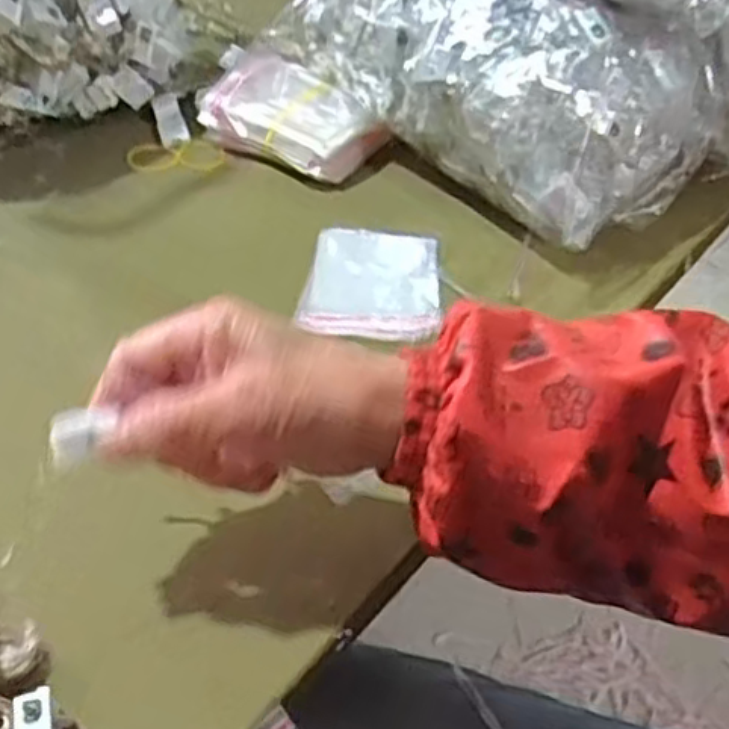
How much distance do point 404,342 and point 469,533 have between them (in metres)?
0.18

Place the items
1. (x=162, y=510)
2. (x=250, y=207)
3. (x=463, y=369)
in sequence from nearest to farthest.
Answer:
(x=463, y=369) < (x=162, y=510) < (x=250, y=207)

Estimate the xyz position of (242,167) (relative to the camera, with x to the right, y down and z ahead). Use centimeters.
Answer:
(-8.1, -12.8, 61.1)

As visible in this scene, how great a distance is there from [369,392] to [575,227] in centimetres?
22.6

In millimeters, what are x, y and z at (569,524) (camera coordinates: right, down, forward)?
(74, 58, 320)

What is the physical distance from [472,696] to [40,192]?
1.404ft

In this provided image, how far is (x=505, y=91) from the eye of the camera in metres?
0.52

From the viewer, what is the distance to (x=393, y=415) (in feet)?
1.07

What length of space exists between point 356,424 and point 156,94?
0.42m

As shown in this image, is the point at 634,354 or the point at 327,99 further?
the point at 327,99

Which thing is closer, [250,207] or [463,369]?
[463,369]

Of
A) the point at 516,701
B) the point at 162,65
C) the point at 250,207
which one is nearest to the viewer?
the point at 516,701

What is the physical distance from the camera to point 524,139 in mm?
520

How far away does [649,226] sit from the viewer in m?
0.56

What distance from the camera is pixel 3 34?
55.7 cm

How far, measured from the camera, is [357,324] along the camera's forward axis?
1.621 ft

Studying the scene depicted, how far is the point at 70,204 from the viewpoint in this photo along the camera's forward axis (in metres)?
0.58

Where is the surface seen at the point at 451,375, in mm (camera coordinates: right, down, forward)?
(31, 5, 320)

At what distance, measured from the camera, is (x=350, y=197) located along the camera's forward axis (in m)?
0.58

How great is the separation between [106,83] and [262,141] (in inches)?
4.54

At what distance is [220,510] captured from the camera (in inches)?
15.65

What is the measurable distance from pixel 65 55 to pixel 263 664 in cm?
43.0

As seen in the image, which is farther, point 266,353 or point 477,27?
point 477,27
